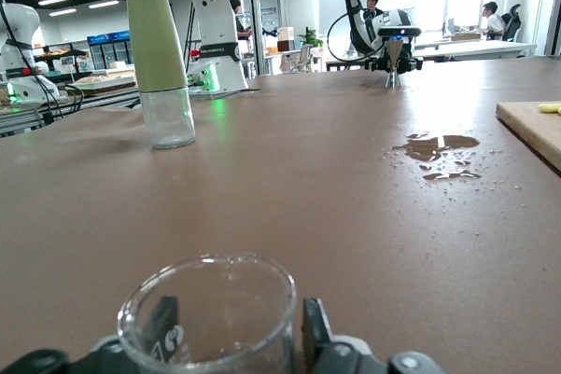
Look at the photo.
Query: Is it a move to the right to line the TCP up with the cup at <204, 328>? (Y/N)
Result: N
